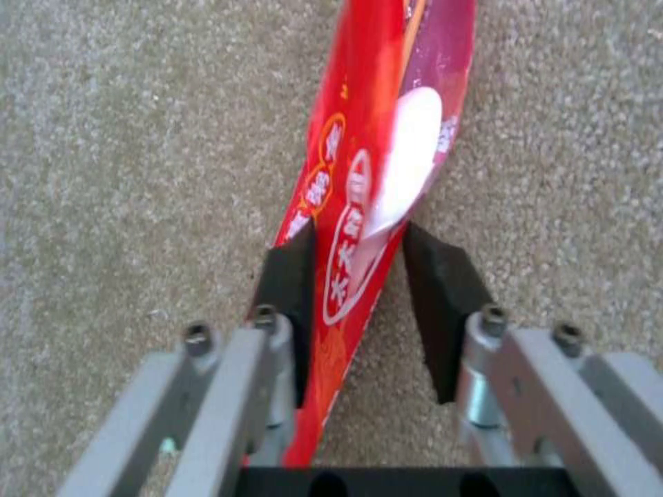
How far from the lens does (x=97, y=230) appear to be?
0.615ft

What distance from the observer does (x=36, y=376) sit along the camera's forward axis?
0.626ft

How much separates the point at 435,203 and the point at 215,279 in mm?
105

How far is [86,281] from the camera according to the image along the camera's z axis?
0.611 feet

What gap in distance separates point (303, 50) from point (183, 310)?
0.370 ft

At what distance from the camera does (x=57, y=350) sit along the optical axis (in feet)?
0.617

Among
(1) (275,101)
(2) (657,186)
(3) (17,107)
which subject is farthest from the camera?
(3) (17,107)

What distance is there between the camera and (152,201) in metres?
0.178

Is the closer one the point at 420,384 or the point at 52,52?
the point at 420,384

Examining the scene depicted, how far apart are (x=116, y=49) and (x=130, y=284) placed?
106 mm

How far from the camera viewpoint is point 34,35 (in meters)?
0.216

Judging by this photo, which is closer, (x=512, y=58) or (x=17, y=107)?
(x=512, y=58)

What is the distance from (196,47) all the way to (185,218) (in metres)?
0.070

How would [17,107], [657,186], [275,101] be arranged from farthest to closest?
1. [17,107]
2. [275,101]
3. [657,186]

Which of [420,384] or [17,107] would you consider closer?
[420,384]

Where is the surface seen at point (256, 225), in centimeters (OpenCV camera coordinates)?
(-3.6, -0.9, 15.9)

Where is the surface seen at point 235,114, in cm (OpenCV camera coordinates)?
(-4.8, -5.1, 16.7)

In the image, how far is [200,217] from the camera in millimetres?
168

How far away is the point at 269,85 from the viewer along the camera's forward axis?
0.163 m

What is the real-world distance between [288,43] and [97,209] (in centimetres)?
13.0

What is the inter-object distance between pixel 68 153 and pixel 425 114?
20.9cm

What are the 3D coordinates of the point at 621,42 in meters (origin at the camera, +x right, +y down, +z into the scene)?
(0.107, -0.058, 0.122)

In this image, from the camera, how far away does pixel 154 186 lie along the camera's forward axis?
0.178m
